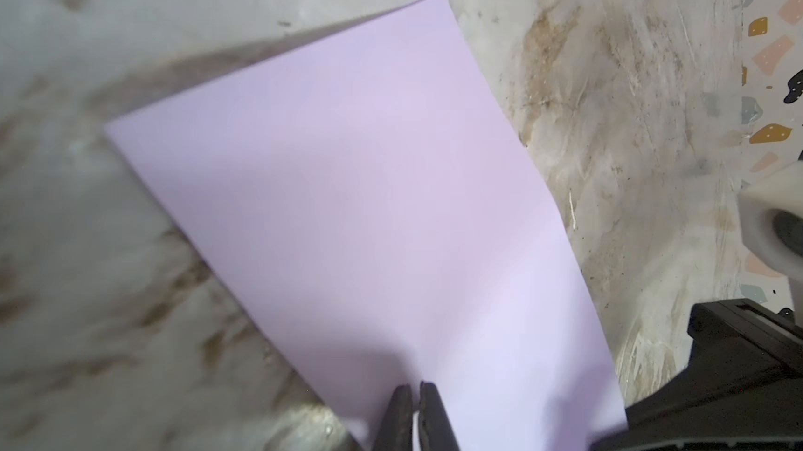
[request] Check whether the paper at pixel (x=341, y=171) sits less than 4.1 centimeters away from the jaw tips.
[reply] no
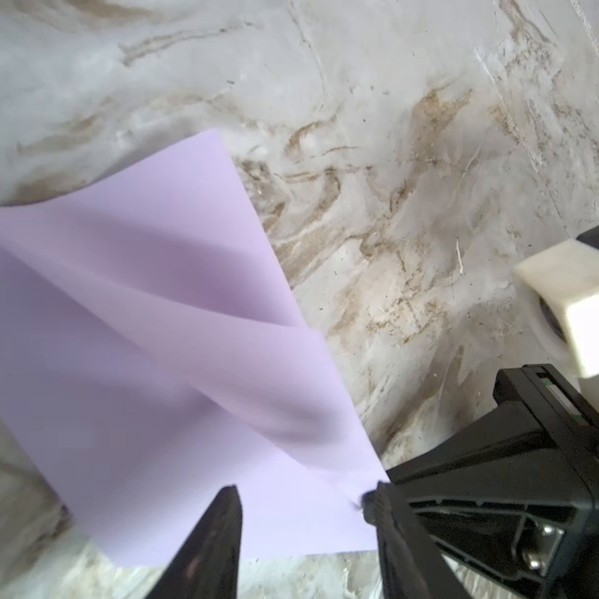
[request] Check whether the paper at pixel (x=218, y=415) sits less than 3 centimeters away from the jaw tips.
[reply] no
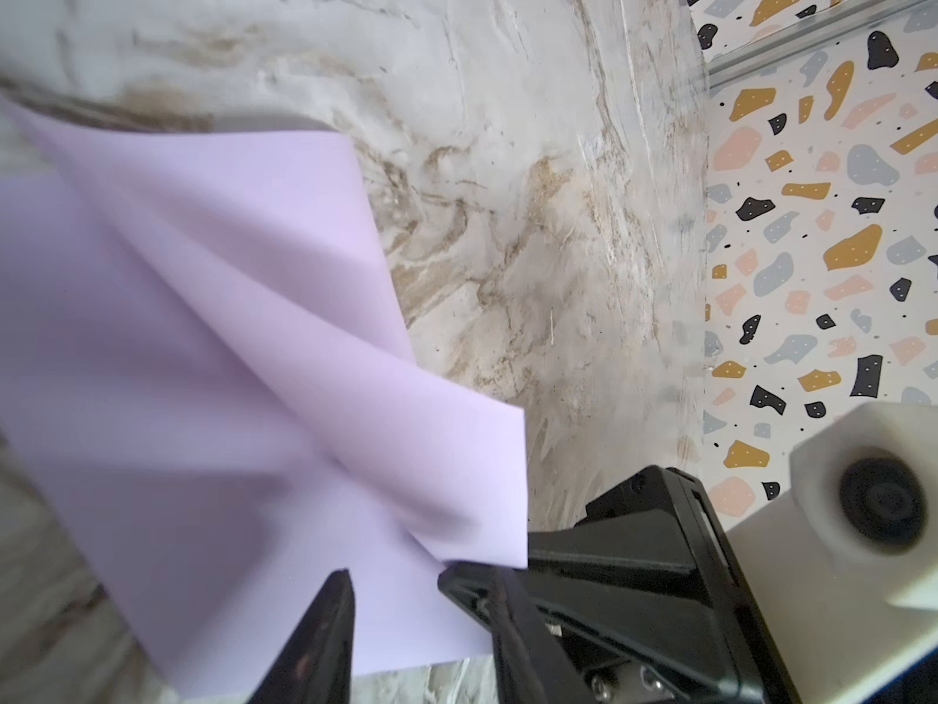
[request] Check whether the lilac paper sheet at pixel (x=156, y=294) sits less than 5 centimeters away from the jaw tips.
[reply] no
